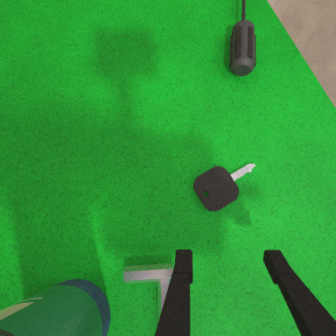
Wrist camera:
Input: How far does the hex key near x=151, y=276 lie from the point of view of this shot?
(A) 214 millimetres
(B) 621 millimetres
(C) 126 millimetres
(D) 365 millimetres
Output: C
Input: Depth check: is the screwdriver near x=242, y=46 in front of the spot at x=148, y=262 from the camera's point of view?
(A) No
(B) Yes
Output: A
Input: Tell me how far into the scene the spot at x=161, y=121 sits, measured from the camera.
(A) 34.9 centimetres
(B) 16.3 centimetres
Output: B
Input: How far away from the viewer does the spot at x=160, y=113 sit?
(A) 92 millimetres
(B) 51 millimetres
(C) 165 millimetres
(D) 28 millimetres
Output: C
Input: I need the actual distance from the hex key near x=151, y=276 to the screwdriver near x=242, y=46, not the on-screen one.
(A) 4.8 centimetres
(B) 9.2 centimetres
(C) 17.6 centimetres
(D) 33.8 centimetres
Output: C
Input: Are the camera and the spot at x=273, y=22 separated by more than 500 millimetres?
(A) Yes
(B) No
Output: B
